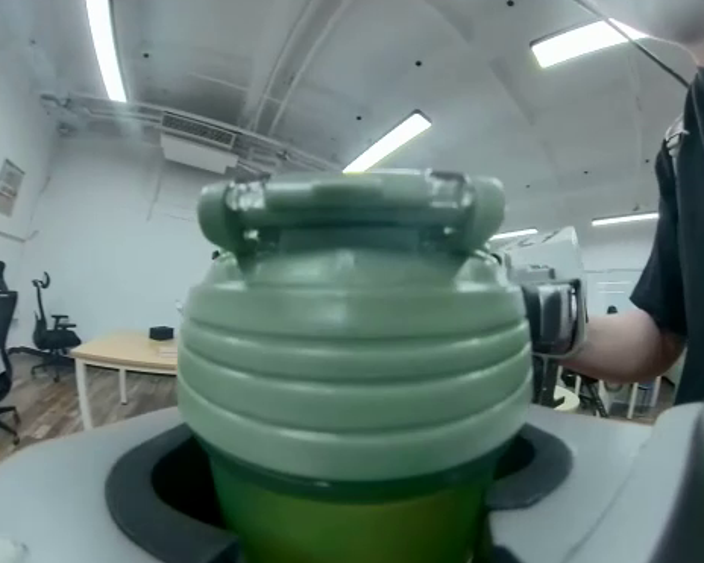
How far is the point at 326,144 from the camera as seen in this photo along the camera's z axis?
10.598 ft

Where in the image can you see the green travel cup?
(352, 559)

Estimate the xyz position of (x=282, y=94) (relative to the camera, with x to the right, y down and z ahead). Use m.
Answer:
(-0.807, -2.195, 2.200)

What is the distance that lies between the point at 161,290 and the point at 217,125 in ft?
7.12

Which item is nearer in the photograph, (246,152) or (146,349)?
(146,349)

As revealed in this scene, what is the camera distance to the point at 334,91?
2222 millimetres

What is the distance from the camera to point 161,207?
2.51 metres

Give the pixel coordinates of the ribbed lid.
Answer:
(352, 346)

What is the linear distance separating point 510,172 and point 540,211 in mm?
1379

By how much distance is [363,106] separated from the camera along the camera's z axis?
2.44 metres

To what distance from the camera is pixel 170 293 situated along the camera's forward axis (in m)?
2.59

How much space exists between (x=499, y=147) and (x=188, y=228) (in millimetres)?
4603

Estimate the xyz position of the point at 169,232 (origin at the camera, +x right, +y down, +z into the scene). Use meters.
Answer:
(-2.463, -0.672, 2.580)

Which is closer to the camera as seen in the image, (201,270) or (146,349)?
(146,349)

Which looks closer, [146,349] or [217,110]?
[146,349]

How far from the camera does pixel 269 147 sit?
2.77 m

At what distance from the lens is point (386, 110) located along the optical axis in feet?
8.08

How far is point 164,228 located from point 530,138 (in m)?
5.17

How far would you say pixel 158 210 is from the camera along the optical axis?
8.156ft
